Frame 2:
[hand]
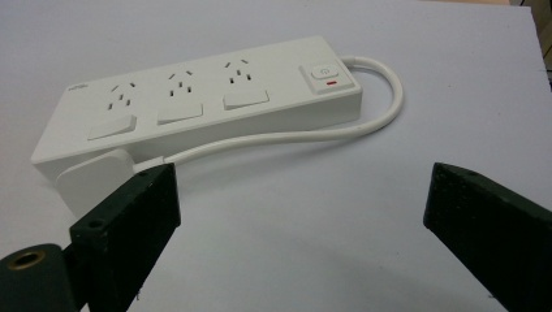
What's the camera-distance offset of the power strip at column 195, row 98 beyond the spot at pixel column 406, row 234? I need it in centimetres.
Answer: 5.2
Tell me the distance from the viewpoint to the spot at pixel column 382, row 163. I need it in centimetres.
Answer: 17.5
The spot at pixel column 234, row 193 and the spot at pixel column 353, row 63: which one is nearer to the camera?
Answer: spot at pixel column 234, row 193
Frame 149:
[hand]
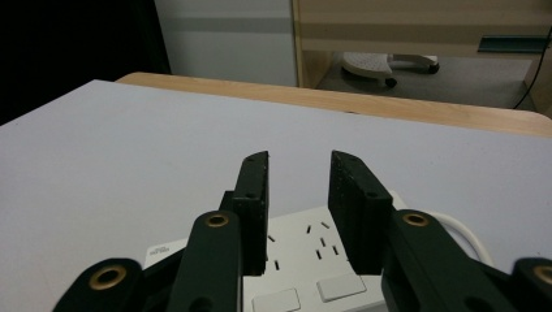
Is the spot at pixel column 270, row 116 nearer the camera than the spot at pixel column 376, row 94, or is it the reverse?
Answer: spot at pixel column 270, row 116
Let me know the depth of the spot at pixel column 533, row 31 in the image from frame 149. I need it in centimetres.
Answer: 107.3
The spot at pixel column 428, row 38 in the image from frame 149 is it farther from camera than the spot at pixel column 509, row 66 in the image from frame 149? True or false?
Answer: False
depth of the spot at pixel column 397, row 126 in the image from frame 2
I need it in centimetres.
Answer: 19.4
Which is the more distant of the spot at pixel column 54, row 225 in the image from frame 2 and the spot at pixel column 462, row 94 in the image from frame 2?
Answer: spot at pixel column 462, row 94 in the image from frame 2
